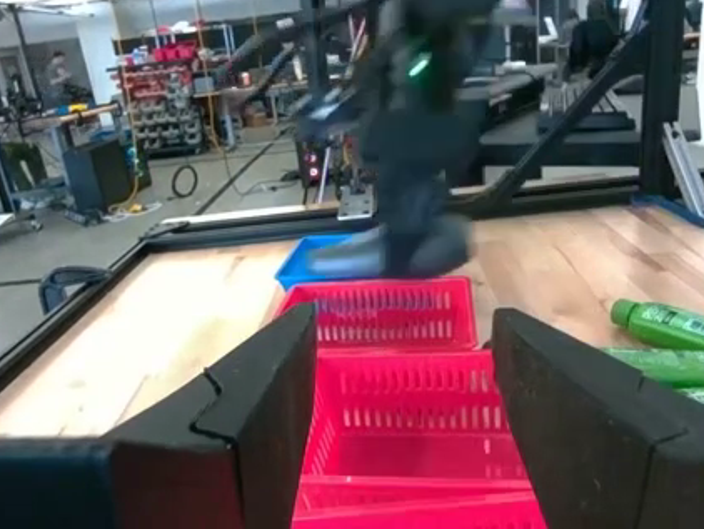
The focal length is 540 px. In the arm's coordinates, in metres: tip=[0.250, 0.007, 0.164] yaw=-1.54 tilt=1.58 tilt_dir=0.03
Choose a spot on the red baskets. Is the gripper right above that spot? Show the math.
Red baskets: at (394, 381)
Going straight down, the gripper lands: below the picture
Error right in the picture ≈ -0.005 m
Error up in the picture ≈ 0.233 m
Picture right, in the arm's axes = (cos(yaw), sin(yaw)) = (cos(-1.54), sin(-1.54)) = (0.031, -1.000)
Picture up, in the arm's axes = (-sin(yaw), cos(yaw)) = (1.000, 0.031)
Move = error right · picture right + error up · picture up = -0.005 · (0.031, -1.000) + 0.233 · (1.000, 0.031) = (0.233, 0.012) m
Target = tip + move = (0.250, 0.007) + (0.233, 0.012) = (0.483, 0.019) m
Distance to move = √(0.233² + 0.012²) = 0.233 m
Lined up (within 0.02 m)? 0.233 ≥ 0.02, so no
